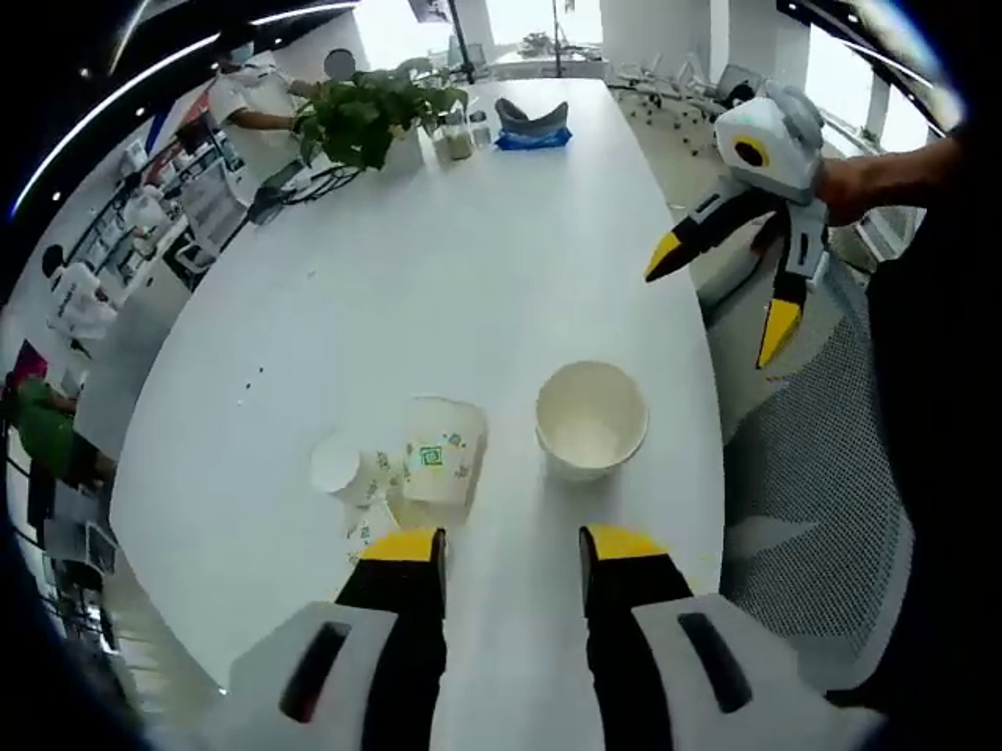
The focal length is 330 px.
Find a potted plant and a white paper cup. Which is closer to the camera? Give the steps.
Potted plant: pixel (353, 121), depth ≈ 45.8 cm
White paper cup: pixel (589, 406), depth ≈ 23.0 cm
Comparison: 23.0 < 45.8
Closer to the camera: white paper cup
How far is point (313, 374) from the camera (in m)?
0.379
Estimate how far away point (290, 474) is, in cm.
31.1
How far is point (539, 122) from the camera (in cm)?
57.8
